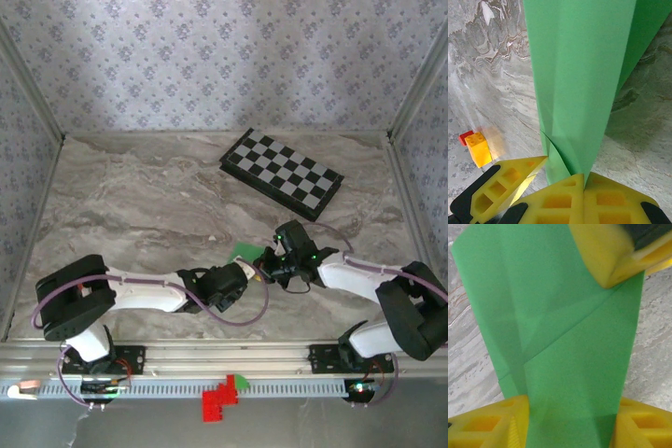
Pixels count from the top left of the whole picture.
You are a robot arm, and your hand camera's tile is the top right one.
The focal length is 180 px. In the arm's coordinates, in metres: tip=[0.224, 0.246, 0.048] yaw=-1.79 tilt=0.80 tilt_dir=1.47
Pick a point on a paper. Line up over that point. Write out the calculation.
Paper: at (576, 71)
Spot straight below the gripper: (622, 149)
Gap right in the picture ≈ -0.026 m
Gap up in the picture ≈ 0.047 m
Picture right, in the arm's axes = (cos(yaw), sin(yaw)) = (cos(-1.79), sin(-1.79)) = (-0.217, -0.976)
Picture up, in the arm's axes = (-sin(yaw), cos(yaw)) = (0.976, -0.217)
Move = gap right × picture right + gap up × picture up = -0.026 × (-0.217, -0.976) + 0.047 × (0.976, -0.217) = (0.052, 0.015) m
Goal = tip + move = (0.224, 0.246) + (0.052, 0.015) = (0.276, 0.261) m
Distance to move = √(0.052² + 0.015²) = 0.054 m
Lined up to begin with (within 0.02 m)? 0.054 ≥ 0.02, so no
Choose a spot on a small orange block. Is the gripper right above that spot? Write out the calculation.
Small orange block: at (479, 148)
Spot straight below the gripper: (622, 149)
Gap right in the picture ≈ -0.323 m
Gap up in the picture ≈ -0.177 m
Picture right, in the arm's axes = (cos(yaw), sin(yaw)) = (cos(-1.79), sin(-1.79)) = (-0.217, -0.976)
Picture up, in the arm's axes = (-sin(yaw), cos(yaw)) = (0.976, -0.217)
Move = gap right × picture right + gap up × picture up = -0.323 × (-0.217, -0.976) + (-0.177) × (0.976, -0.217) = (-0.103, 0.354) m
Goal = tip + move = (0.224, 0.246) + (-0.103, 0.354) = (0.121, 0.600) m
Distance to move = √((-0.103)² + 0.354²) = 0.369 m
Lined up (within 0.02 m)? 0.369 ≥ 0.02, so no
